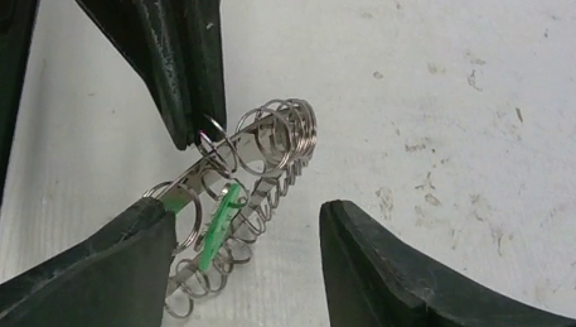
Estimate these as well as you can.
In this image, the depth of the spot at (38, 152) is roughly 12.3 in.
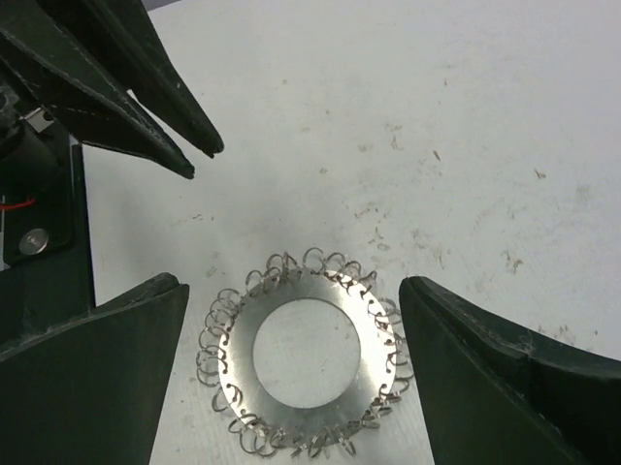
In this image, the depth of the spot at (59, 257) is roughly 15.7 in.
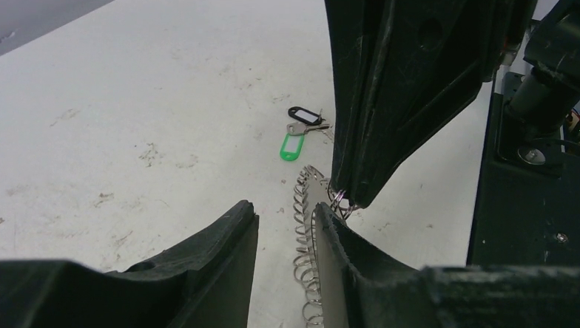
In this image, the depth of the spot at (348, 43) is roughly 4.7 in.
